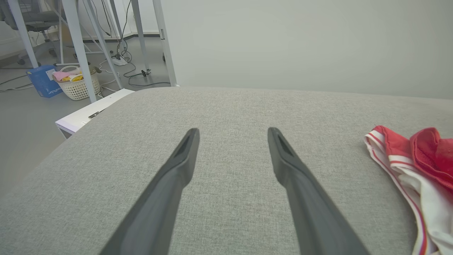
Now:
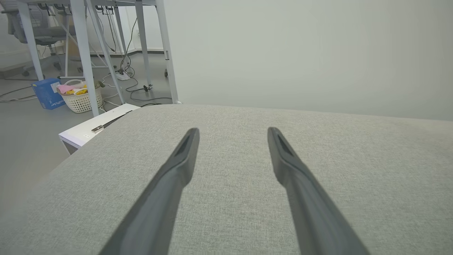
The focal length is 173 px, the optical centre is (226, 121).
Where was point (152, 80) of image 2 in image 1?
[150, 65]
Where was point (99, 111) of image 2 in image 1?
[97, 97]
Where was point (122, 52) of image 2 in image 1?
[118, 36]
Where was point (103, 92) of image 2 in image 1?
[100, 78]
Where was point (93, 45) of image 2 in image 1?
[87, 29]
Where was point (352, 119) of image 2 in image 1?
[365, 99]
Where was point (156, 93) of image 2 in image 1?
[155, 78]
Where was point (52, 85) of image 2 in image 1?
[47, 72]
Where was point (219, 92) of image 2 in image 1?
[219, 73]
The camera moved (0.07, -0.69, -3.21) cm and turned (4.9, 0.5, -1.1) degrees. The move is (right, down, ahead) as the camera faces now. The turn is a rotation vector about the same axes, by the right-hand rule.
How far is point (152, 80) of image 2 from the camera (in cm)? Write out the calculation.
Same point in image 1: (150, 65)
Lens distortion: small
Corrected for the turn = (150, 65) rotated by (-4.9, -0.5, 1.1) degrees = (151, 79)
Disparity in x = 151 − 152 = -1 px, too small to triangulate
Depth ≈ 180.0 cm
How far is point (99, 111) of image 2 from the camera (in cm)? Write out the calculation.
Same point in image 1: (97, 97)
Lens distortion: small
Corrected for the turn = (97, 97) rotated by (-4.9, -0.5, 1.1) degrees = (96, 109)
Disparity in x = 96 − 99 = -3 px, too small to triangulate
Depth ≈ 122.6 cm
